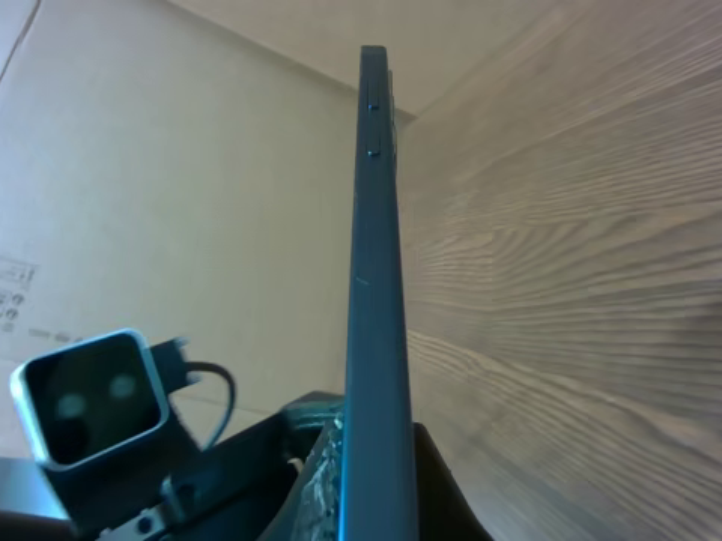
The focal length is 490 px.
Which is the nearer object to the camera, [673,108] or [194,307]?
[673,108]

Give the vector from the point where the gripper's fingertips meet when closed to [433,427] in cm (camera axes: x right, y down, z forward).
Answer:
(7.0, 12.8, 40.4)

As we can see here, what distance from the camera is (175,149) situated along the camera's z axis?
878 mm

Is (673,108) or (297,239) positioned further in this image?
(297,239)

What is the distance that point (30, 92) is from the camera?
813 millimetres

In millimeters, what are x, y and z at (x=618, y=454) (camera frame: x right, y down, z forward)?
(150, 107, 274)

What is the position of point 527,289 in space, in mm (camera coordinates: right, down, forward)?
(142, 16, 407)

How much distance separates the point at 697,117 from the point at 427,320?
360 millimetres

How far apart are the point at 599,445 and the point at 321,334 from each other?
704mm

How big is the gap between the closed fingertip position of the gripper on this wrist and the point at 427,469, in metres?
0.024

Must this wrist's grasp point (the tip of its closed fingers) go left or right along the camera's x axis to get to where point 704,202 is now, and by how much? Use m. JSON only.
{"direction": "right", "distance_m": 0.191}

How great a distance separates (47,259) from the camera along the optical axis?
2.663 ft

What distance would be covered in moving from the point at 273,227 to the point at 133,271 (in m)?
0.250

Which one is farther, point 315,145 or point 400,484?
point 315,145

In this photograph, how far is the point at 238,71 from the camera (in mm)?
916

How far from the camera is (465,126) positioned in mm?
654

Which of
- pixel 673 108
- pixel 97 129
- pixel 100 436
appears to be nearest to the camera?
pixel 100 436

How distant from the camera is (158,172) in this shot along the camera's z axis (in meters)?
0.869

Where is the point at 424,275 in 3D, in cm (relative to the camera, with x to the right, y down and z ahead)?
(8.5, 0.7, 63.8)

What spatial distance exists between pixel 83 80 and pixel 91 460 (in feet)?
2.757

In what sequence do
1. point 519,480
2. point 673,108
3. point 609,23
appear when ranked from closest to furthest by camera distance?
point 673,108
point 519,480
point 609,23

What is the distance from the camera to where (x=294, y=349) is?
936mm

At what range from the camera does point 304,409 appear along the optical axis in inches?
7.76

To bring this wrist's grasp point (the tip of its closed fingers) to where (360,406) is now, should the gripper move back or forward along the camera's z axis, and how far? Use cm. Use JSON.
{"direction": "back", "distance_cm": 2.6}

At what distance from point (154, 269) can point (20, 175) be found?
0.247m

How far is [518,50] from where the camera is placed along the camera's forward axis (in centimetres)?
56.2

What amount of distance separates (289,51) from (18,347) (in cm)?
65.4
